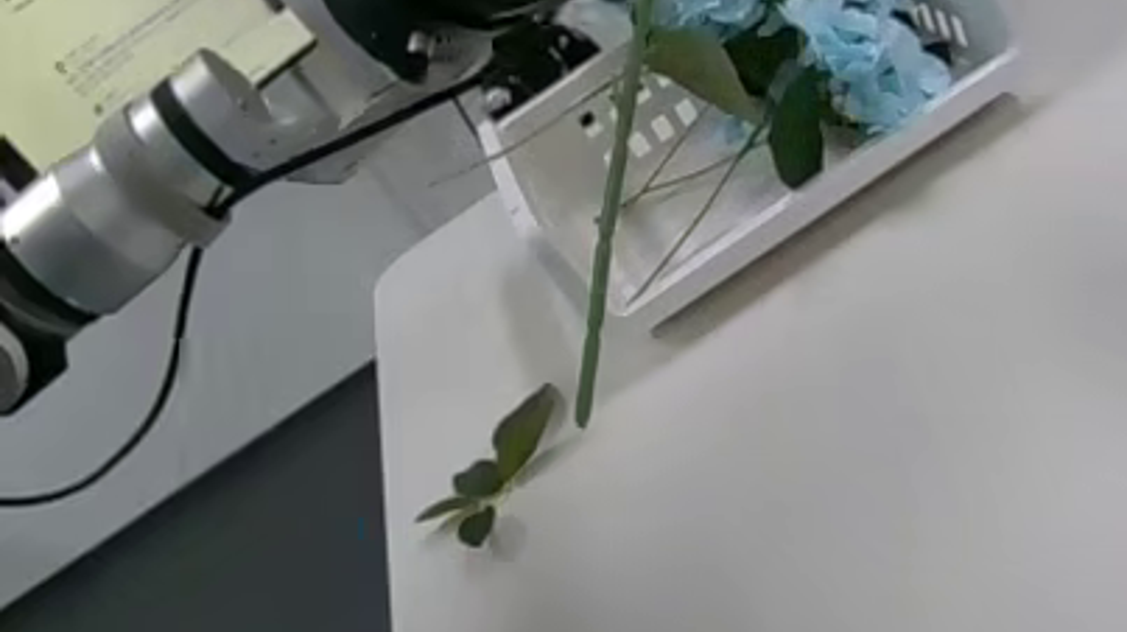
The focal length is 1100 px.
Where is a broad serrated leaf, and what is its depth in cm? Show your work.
Location: (706, 68)
Opposite edges: (695, 93), (724, 42)
Span in pixels = √((724 - 695)² + (93 - 42)²) = 59 px
Actual span ≈ 4.3 cm
Depth = focal length × actual span / span in pixels = 1100 × 4.3 / 59 = 80.2 cm
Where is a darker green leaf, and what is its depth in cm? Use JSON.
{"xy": [795, 135], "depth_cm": 71.0}
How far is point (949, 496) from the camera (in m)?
0.534
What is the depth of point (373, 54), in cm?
45.4
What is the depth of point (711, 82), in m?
0.806
